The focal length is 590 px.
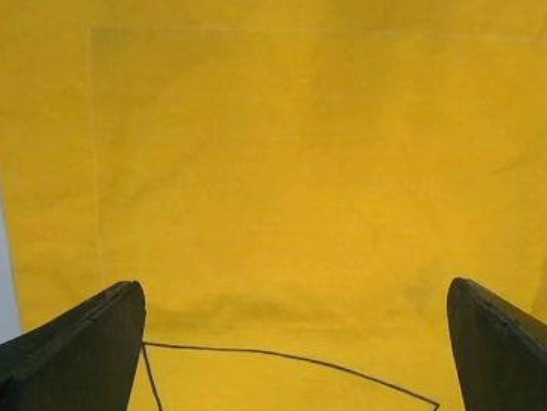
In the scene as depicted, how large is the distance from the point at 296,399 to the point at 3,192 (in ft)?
0.61

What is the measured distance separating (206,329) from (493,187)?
0.523 ft

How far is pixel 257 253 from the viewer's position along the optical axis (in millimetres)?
285

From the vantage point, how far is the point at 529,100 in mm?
260

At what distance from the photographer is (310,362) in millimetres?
312

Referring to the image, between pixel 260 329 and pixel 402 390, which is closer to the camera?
pixel 260 329

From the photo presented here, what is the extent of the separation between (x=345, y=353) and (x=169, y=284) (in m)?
0.10

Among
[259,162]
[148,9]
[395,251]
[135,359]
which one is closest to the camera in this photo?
[135,359]

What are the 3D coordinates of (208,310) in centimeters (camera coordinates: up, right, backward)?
(-5.3, -3.3, -29.6)

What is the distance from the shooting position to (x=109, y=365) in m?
0.12

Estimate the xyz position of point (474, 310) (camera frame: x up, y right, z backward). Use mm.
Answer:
(-22, 43, -123)

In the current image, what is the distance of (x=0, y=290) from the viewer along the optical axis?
0.945ft

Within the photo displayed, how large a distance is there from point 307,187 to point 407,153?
0.05 metres

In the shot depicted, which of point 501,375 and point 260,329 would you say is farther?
point 260,329

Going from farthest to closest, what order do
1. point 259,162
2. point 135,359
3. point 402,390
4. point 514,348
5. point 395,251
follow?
point 402,390
point 395,251
point 259,162
point 135,359
point 514,348

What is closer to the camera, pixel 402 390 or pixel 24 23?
pixel 24 23

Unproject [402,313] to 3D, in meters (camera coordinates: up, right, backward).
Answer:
(-0.056, 0.068, -0.302)

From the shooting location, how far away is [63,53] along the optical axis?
0.804 feet

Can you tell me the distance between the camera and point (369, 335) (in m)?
0.31

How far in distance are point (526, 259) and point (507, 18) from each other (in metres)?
0.12

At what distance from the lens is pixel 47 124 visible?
0.26 m

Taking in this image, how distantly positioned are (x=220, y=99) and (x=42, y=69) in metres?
0.07

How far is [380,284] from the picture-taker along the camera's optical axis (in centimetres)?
29.5
